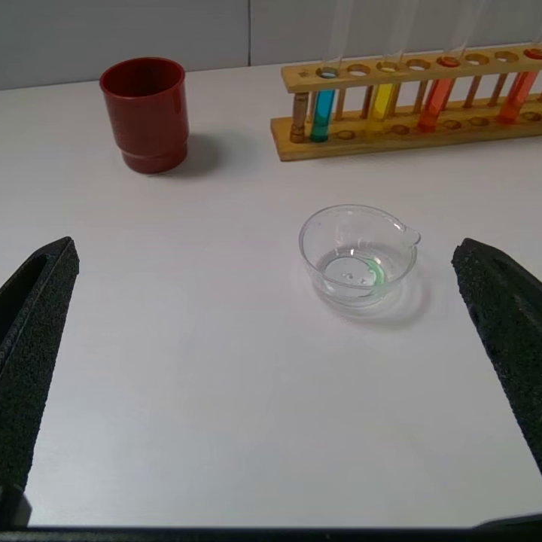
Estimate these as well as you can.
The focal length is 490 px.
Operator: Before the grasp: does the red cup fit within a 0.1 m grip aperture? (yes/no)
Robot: yes
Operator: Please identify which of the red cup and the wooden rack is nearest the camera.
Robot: The red cup is nearer the lens.
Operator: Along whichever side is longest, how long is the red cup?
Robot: 0.115 m end to end.
